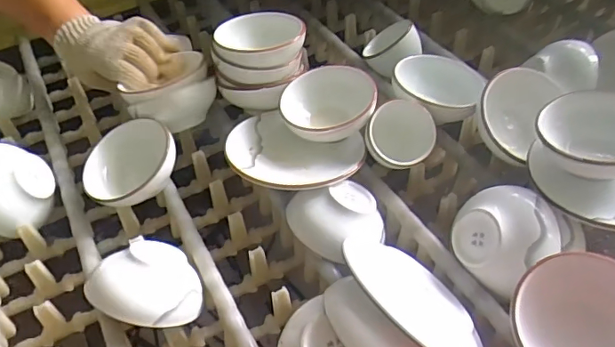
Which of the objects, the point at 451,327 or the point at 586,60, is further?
the point at 586,60

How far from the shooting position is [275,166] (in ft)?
1.767

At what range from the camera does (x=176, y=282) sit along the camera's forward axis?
46.2cm

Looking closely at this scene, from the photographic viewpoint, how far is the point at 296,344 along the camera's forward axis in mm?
395

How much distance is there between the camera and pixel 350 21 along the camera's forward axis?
0.757 metres

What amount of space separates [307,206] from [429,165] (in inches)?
7.50

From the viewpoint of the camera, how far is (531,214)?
443mm

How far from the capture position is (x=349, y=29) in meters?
0.760

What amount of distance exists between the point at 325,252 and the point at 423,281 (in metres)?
0.097

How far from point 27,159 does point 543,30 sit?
2.311 feet

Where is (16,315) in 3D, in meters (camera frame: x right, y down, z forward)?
(-0.306, 0.149, 0.521)

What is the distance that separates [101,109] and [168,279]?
39.1 cm

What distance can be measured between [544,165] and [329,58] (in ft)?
1.199

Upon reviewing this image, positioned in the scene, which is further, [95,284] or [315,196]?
[315,196]

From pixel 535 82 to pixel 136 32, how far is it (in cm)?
46.8

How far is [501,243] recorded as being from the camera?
0.436 m

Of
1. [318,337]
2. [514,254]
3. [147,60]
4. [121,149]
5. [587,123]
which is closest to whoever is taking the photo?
[318,337]

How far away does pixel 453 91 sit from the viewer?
0.582 m

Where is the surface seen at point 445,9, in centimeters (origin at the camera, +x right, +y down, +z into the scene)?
(21.1, -25.1, 75.7)

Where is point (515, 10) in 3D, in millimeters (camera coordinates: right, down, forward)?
(288, -225, 683)

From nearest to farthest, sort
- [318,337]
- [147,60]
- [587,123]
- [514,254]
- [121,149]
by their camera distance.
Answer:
1. [318,337]
2. [514,254]
3. [587,123]
4. [121,149]
5. [147,60]

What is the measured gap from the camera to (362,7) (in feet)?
2.669

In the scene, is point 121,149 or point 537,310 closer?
point 537,310
